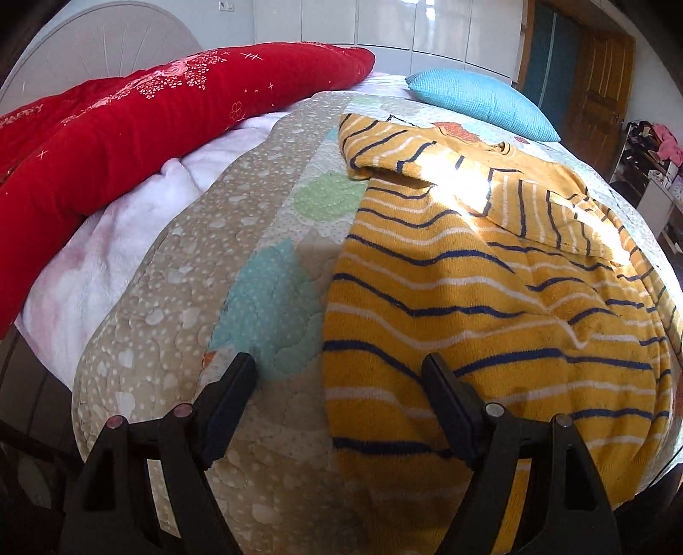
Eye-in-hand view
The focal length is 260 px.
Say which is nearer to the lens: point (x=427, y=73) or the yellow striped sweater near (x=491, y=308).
the yellow striped sweater near (x=491, y=308)

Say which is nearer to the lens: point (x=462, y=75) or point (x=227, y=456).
point (x=227, y=456)

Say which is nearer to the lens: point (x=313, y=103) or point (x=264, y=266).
point (x=264, y=266)

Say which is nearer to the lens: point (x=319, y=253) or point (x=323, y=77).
point (x=319, y=253)

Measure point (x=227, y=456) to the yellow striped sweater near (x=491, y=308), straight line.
0.155 m

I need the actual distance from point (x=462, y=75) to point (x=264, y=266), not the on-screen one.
0.709 m

